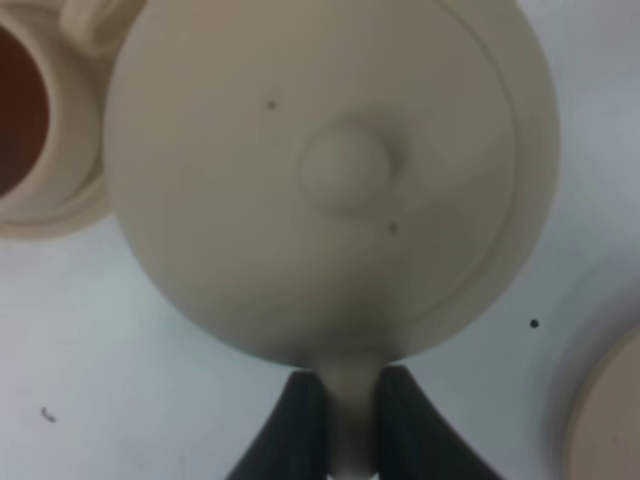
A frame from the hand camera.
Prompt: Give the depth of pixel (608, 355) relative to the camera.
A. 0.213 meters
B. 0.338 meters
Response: A

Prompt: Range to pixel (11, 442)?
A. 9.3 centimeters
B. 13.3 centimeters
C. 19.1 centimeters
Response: C

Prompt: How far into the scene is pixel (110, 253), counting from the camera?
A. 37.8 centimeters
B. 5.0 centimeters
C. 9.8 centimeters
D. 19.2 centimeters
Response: D

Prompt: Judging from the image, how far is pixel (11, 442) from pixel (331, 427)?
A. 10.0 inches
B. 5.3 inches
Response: B

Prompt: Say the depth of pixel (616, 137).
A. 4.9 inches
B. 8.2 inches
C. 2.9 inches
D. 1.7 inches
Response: B

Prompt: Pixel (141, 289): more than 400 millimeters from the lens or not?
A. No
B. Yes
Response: A

